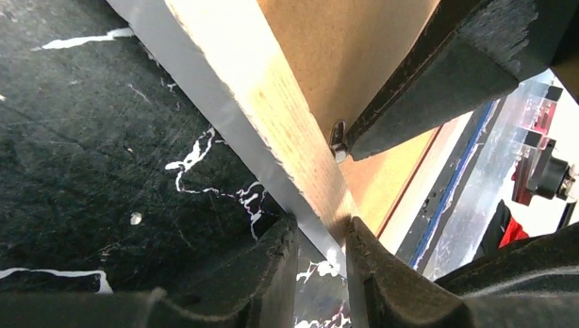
From the viewpoint of this photo, the surface at (495, 142) is 465 mm away.
The distance from the camera to the surface at (199, 187) is 109 mm.
The z-distance from the camera to the surface at (190, 263) is 117 mm.
The actual distance between the surface at (199, 187) and the surface at (135, 124) is close to 27 mm.
Straight-line distance, the surface at (327, 102) to the surface at (190, 263): 63 mm.
Between the surface at (327, 102) and the surface at (291, 151), the one that comes first in depth is the surface at (291, 151).
